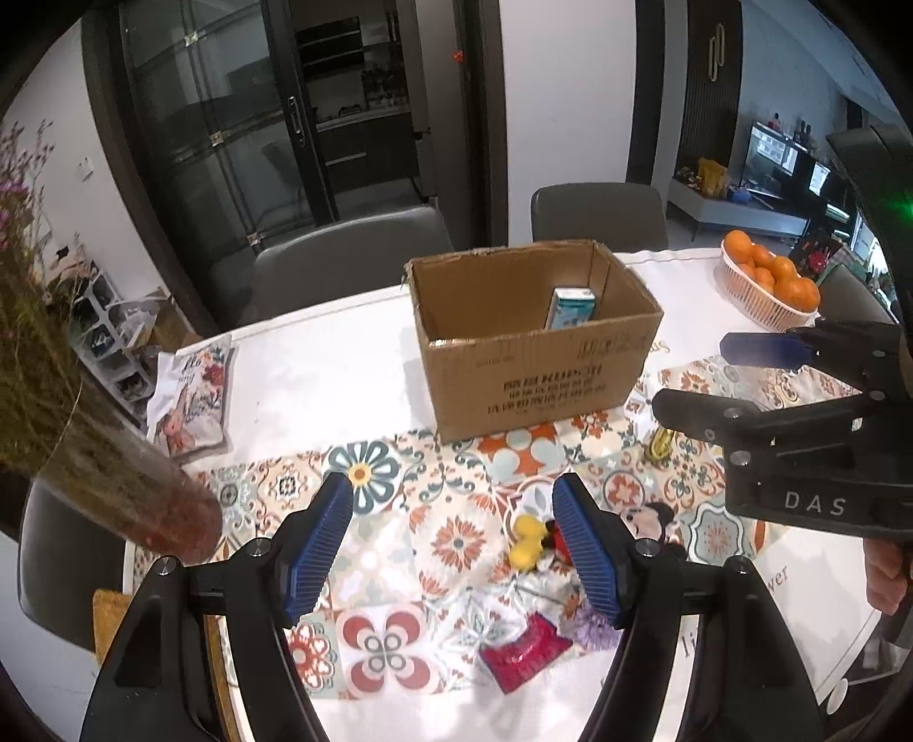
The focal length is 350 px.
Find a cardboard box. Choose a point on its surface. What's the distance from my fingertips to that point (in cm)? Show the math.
Where the fingertips would meet: at (451, 479), depth ≈ 13.1 cm
Cardboard box: at (499, 372), depth ≈ 31.0 cm
Ahead = object depth - fingertip depth = 31.0 - 13.1 = 17.9 cm
Right of the fingertips ≈ 4.2 cm
Down from the fingertips ≈ -4.9 cm
Distance = sqrt(ahead^2 + right^2 + down^2) = sqrt(17.9^2 + 4.2^2 + (-4.9)^2) = 19.0 cm
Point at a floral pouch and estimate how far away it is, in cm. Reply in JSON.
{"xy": [192, 426], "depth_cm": 38.6}
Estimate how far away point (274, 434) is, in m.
0.426
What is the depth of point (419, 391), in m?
0.449
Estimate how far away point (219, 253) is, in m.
1.271
